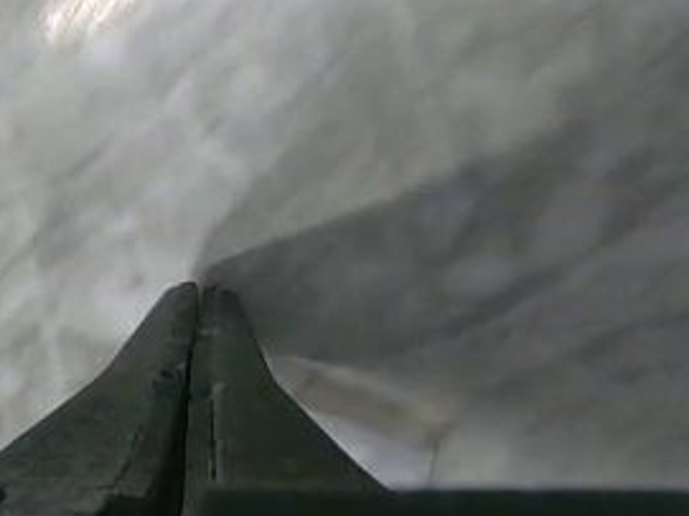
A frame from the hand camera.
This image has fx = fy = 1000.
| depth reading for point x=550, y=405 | 13.9 centimeters |
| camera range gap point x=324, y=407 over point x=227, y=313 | 2.2 centimeters |
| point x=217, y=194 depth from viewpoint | 14.2 centimeters |
